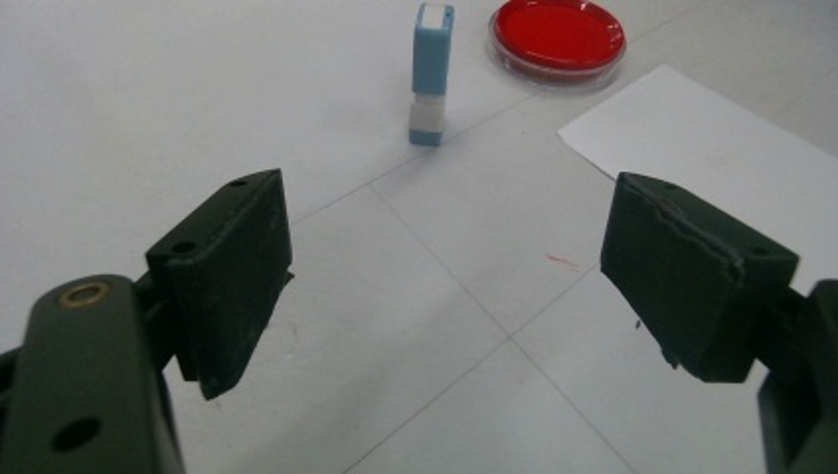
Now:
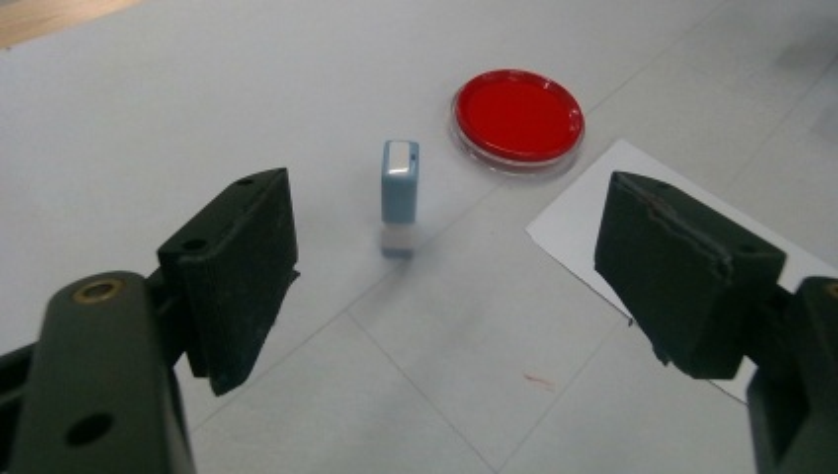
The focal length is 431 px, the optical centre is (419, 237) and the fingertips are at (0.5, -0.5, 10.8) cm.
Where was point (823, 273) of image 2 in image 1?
out of view
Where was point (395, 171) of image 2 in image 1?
[428, 27]
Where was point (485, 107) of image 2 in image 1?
[523, 23]
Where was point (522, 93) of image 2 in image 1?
[561, 13]
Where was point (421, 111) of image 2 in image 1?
[459, 30]
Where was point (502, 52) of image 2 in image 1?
out of view
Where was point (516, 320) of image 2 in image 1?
[542, 208]
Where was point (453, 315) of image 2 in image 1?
[476, 196]
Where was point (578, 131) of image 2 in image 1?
[619, 44]
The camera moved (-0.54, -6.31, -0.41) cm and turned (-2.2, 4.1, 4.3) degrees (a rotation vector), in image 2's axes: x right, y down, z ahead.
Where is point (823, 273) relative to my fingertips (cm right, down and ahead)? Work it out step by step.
Same point in image 1: out of view, so can't triangulate
Estimated depth: about 22.2 cm
Right of the camera: about 21.0 cm
Down from the camera: about 1.9 cm
Offset = (right, down, depth) - fingertips = (21.0, 1.9, 22.2) - (0.5, -0.5, 10.8) = (20.5, 2.4, 11.4) cm
Would the fingertips close on that exact spot? no
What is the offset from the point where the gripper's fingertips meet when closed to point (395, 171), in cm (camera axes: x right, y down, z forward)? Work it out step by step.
Same point in image 1: (428, 27)
Lens distortion: small
Corrected for the turn = (428, 27) rotated by (2.2, -4.1, -4.3) degrees = (380, 7)
Parallax in y = 7 - 171 = -164 px
Pixels from centre = 7 - 237 = -230 px
Depth = (focal length * move down - pixels from centre * move ahead) / parallax = (431 * (-6.31) - (-230) * (-0.41)) / (-164) = (-2719.61 - 94.3) / (-164) = -2813.91 / (-164) = 17.2 cm
Right of the camera = (x - centre x) * depth / focal length = (395 - 419) * 17.2 / 431 = -1.0 cm
Down from the camera = (y - centre y) * depth / focal length = (171 - 237) * 17.2 / 431 = -2.6 cm
Offset = (right, down, depth) - fingertips = (-1.0, -2.6, 17.2) - (0.5, -0.5, 10.8) = (-1.5, -2.1, 6.4) cm
Would the fingertips close on that exact spot? no
